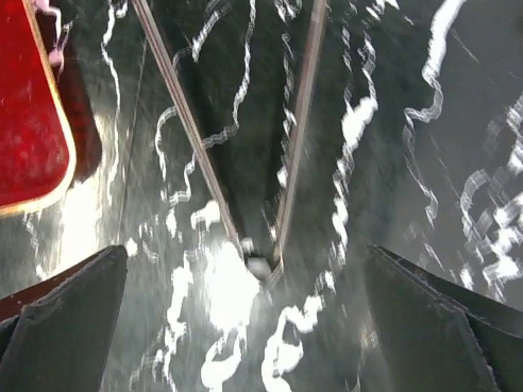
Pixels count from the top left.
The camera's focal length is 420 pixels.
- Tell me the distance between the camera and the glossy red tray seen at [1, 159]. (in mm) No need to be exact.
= 240
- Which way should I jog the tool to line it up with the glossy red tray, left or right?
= left
